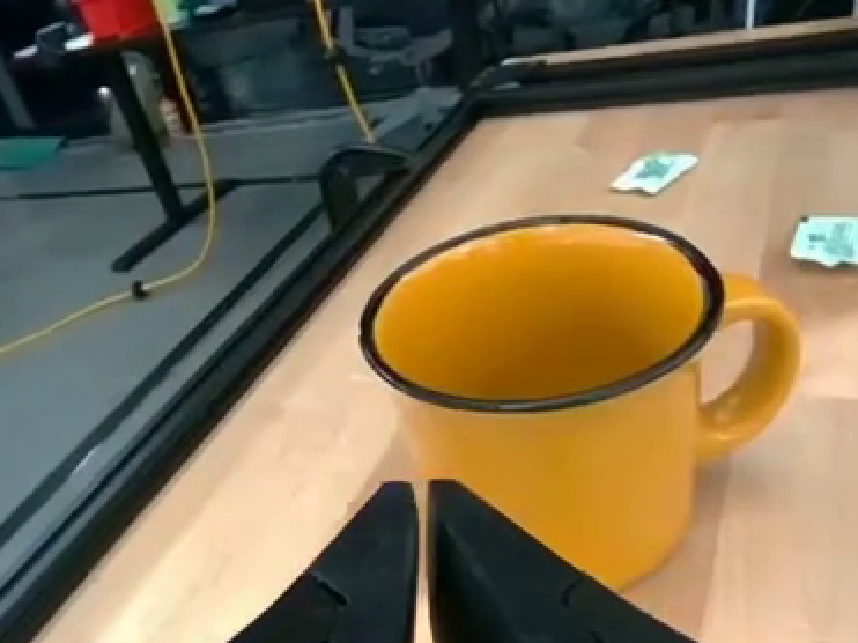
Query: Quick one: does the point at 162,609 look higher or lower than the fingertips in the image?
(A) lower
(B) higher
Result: (A)
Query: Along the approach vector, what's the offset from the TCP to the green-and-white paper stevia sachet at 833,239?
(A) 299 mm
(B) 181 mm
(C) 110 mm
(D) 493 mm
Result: (A)
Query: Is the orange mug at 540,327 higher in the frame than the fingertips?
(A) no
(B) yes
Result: (B)
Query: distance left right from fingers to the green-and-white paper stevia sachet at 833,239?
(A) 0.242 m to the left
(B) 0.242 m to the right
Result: (B)
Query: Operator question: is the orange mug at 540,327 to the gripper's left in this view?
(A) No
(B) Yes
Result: (A)
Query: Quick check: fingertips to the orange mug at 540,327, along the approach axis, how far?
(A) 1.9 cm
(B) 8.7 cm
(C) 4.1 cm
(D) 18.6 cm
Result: (D)
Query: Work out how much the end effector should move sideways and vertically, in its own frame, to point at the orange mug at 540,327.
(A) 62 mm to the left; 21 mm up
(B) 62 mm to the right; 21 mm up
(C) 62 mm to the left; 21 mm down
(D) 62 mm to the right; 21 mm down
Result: (D)
